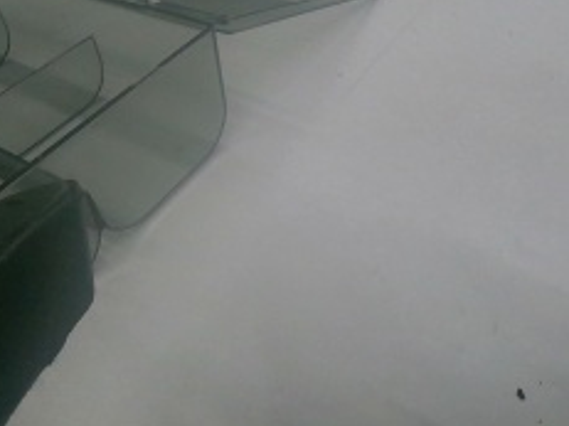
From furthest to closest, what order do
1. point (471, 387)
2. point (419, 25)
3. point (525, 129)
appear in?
point (419, 25), point (525, 129), point (471, 387)

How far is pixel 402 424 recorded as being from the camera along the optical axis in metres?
0.124

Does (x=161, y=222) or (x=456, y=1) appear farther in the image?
(x=456, y=1)

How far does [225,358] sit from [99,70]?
129 millimetres

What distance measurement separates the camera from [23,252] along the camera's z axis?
0.066m

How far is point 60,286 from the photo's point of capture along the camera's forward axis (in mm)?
74

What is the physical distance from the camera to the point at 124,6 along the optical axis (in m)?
0.177

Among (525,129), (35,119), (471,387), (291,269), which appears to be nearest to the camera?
(471,387)

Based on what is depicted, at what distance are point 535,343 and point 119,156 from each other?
4.77 inches

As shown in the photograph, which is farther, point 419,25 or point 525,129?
point 419,25

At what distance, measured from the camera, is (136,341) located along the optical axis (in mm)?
144

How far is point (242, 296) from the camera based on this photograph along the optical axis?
15.0 cm

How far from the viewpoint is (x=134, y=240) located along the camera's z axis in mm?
166

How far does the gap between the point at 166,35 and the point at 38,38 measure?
0.078 meters

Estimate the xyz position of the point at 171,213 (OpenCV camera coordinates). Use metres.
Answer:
(-0.036, 0.000, 0.173)

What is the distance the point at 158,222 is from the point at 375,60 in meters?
0.114

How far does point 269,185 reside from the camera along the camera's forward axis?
0.581ft

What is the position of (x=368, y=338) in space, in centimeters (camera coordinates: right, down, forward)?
(2.2, 3.2, 13.9)

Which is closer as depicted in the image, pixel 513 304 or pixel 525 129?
pixel 513 304

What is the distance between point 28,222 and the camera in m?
0.067

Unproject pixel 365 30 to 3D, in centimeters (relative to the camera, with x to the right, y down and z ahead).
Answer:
(3.7, -8.3, 23.7)

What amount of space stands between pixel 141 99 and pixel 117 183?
2.6 cm

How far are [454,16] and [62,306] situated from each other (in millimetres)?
224
